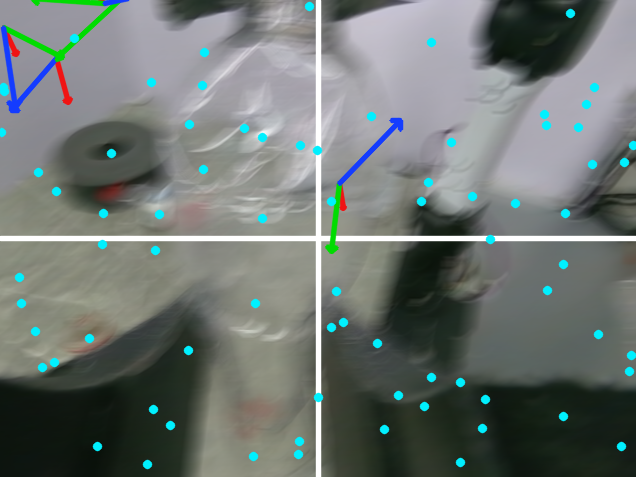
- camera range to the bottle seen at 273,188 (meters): 0.09
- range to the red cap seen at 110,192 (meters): 0.72
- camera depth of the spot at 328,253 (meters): 0.09
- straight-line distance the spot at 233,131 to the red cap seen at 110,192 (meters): 0.72
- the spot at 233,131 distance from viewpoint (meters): 0.09
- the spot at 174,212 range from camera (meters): 0.09
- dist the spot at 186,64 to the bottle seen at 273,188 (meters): 0.99
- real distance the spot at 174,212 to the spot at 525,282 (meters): 0.73
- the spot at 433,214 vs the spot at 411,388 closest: spot at 411,388
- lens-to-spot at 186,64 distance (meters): 0.95
